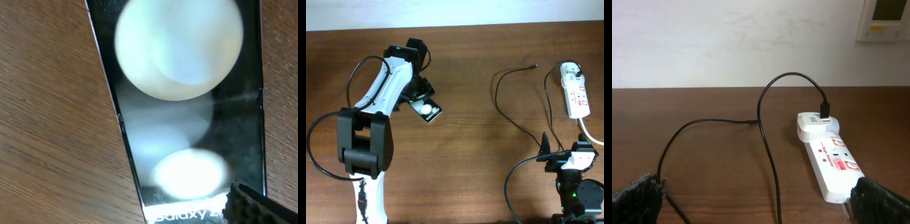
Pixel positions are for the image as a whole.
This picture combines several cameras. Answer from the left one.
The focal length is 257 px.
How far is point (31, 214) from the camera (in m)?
0.181
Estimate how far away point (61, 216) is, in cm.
17.8
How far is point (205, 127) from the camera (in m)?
0.132
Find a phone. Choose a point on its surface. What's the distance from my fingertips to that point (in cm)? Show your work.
Where the fingertips would meet: pixel (109, 196), depth ≈ 9.5 cm
Phone: pixel (191, 81), depth ≈ 12.4 cm
Forward = object depth - fingertip depth = 12.4 - 9.5 = 2.9 cm
Right of the fingertips ≈ 3.9 cm
Down from the fingertips ≈ -4.5 cm
Total distance = √(forward² + right² + down²) = √(2.9² + 3.9² + (-4.5)²) = 6.6 cm
